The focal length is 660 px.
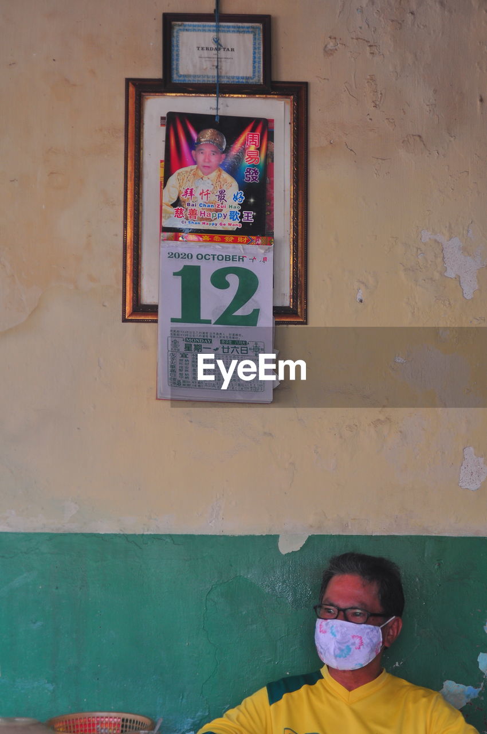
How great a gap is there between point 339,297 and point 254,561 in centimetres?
94

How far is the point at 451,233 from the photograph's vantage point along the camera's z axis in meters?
2.31

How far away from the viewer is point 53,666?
214 cm

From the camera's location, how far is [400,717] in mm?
1875

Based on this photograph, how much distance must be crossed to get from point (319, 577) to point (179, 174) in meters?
1.44

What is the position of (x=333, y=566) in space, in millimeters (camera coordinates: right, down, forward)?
(283, 626, 2074)

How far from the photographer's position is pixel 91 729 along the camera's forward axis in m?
2.06

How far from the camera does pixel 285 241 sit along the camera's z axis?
2.28 meters

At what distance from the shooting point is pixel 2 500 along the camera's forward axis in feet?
7.25

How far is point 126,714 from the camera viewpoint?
6.79ft

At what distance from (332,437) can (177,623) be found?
0.80m

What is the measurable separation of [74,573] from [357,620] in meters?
0.92

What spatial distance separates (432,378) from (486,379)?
187 mm

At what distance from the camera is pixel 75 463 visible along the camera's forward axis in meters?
2.23

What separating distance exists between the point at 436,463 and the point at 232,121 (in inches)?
53.8

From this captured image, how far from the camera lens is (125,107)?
7.52ft

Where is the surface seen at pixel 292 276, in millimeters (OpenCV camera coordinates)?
(168, -312, 2273)

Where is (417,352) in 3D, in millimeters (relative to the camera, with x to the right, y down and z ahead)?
(605, -51, 2293)
